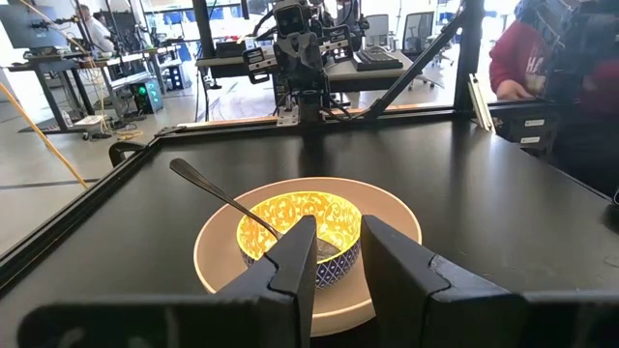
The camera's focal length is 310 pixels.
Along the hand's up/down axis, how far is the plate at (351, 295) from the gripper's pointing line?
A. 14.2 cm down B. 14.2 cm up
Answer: A.
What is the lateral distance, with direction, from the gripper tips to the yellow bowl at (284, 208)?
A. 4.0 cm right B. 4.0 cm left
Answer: B.
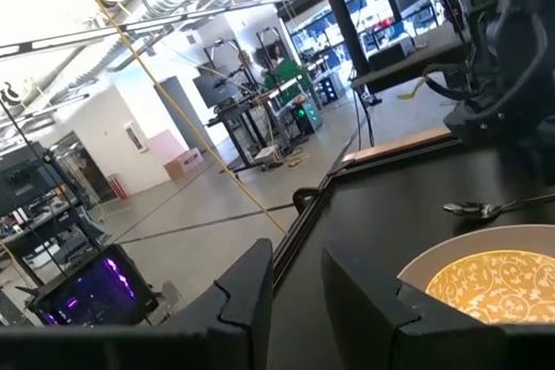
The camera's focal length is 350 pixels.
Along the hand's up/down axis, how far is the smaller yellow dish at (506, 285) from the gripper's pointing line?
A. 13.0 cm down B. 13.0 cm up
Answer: A.
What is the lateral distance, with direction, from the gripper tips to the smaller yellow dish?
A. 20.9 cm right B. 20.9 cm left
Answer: A.
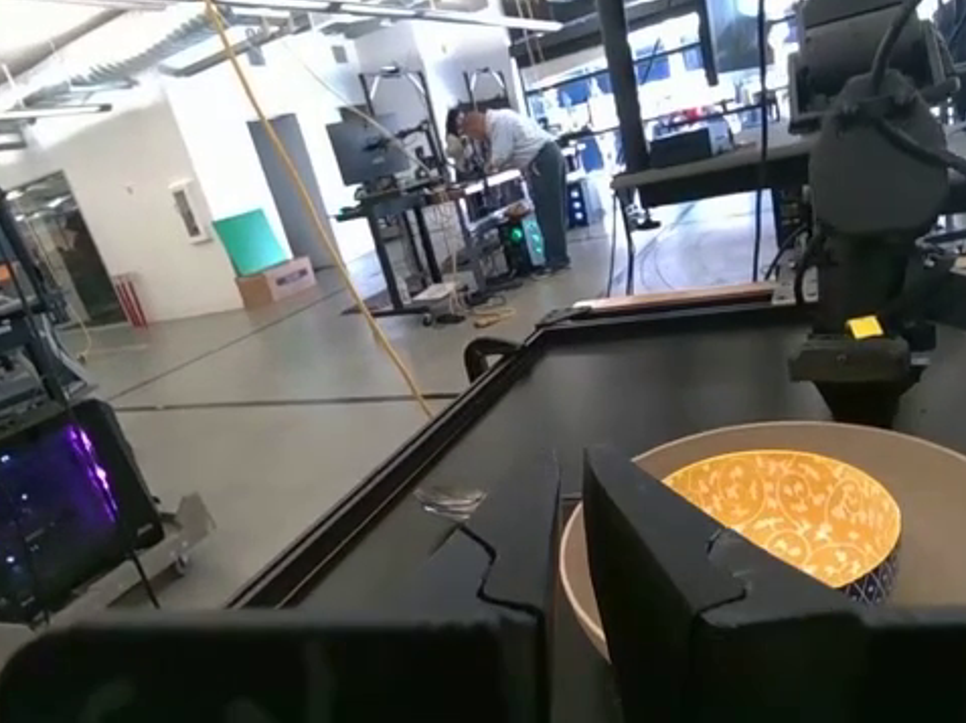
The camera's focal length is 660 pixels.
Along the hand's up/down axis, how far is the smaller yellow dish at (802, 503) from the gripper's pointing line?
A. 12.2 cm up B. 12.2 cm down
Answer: B.
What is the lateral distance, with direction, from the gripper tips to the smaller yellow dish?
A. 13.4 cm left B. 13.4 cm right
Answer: B.
